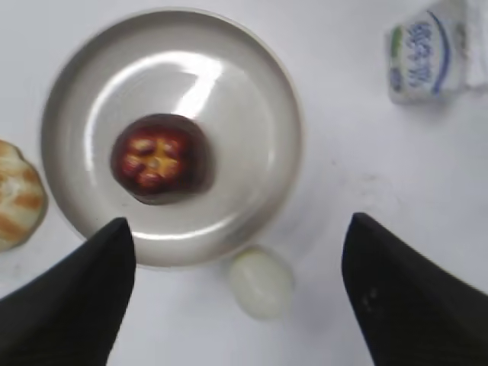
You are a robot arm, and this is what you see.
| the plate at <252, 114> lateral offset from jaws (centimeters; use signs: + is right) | 1.1 |
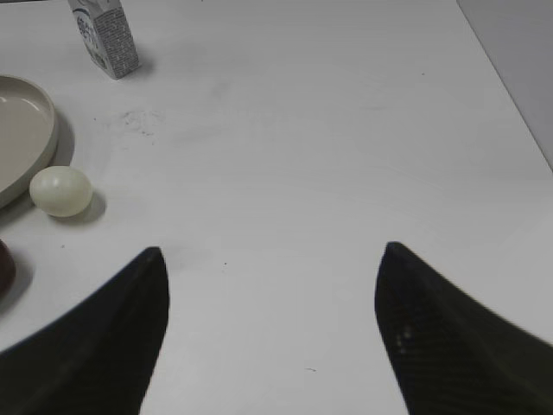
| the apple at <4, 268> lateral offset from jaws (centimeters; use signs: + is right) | -21.8 |
